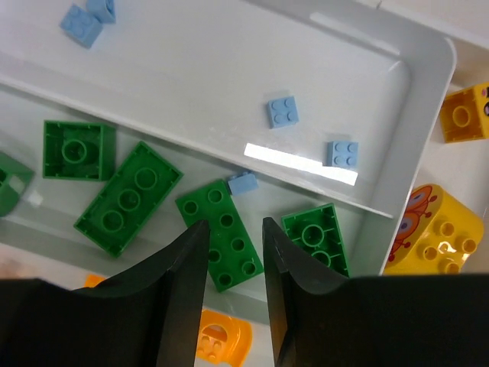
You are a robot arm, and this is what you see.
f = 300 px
Answer right or left: where is the stray light blue brick @ column 241, row 183 relative to the tiny light blue plastic lego @ column 80, row 24 in the photo? Answer in JSON.

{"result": "right"}

Which vertical direction in the frame gets the stray light blue brick @ column 241, row 183 over to the tiny light blue plastic lego @ column 80, row 24? Answer in JSON.

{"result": "up"}

Would the gripper fingertips overshoot the stray light blue brick @ column 241, row 183 given a forward move of 20 millimetres? Answer in JSON.

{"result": false}

